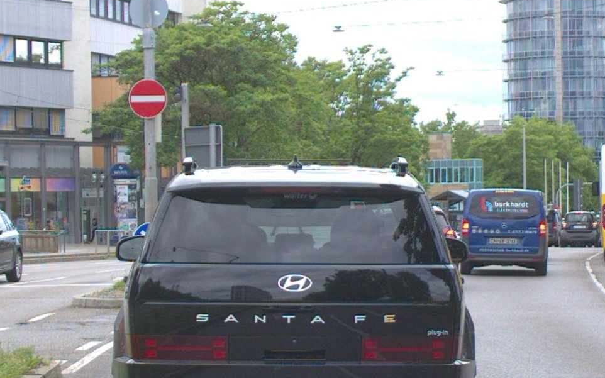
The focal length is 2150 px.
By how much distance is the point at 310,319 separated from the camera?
1002 centimetres

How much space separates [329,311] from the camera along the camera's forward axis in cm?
975

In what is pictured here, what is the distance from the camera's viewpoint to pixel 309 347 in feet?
32.8

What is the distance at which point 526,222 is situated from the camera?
45585 millimetres

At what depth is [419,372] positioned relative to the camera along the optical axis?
32.7ft

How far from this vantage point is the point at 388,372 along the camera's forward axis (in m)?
9.98

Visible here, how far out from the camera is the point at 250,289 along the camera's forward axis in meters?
9.95

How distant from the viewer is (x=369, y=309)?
9979 millimetres

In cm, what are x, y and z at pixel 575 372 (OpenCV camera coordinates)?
(249, 167, 1966)

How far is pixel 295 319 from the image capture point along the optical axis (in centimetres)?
992
